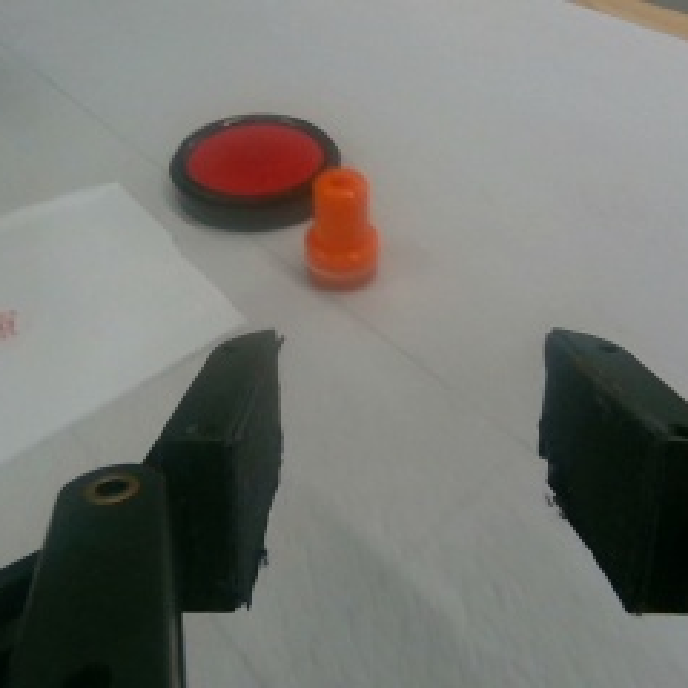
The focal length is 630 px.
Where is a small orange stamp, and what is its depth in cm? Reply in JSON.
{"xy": [342, 227], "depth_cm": 20.4}
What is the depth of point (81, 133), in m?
0.291
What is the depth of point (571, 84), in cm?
32.6
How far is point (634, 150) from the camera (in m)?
0.281
